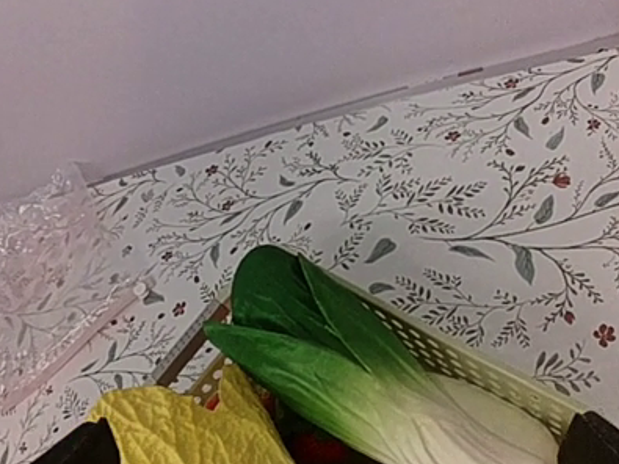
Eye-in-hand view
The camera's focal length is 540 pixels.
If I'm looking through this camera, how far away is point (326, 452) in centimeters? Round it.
33 centimeters
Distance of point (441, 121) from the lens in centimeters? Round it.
54 centimeters
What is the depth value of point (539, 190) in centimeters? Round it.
44 centimeters
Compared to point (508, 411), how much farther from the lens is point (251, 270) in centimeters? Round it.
6 centimeters
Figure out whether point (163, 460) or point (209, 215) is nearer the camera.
point (163, 460)
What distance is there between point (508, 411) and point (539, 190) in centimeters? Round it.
23 centimeters
